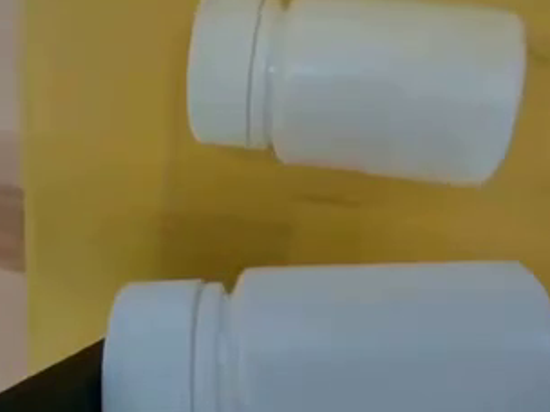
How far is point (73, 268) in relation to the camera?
7.15 inches

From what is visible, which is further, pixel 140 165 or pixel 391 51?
pixel 140 165

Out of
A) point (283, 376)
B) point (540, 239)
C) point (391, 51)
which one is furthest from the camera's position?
point (540, 239)

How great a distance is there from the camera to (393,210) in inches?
6.59

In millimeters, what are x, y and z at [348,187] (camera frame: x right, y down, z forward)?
(21, -5, 167)

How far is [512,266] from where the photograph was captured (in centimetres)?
9.6

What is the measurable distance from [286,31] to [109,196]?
0.078 m

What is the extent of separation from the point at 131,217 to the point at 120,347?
0.092 metres

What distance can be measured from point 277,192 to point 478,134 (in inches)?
2.48

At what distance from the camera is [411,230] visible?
0.551 ft

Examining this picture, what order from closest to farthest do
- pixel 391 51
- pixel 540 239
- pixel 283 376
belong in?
pixel 283 376
pixel 391 51
pixel 540 239

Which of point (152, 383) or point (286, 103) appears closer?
point (152, 383)

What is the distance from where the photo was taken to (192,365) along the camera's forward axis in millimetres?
86

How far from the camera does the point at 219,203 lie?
0.173 m

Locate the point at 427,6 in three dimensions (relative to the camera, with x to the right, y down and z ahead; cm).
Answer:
(3.3, -4.3, 13.1)

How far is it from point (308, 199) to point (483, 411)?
0.313ft

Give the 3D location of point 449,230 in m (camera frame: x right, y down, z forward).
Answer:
(0.050, 0.007, 0.167)

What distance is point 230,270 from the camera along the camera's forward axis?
0.176 metres

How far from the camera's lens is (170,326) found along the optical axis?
0.089 metres

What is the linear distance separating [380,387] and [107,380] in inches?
1.61

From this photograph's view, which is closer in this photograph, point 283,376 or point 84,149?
point 283,376

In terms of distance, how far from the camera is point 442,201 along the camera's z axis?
6.51 inches

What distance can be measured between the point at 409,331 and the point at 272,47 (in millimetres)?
70
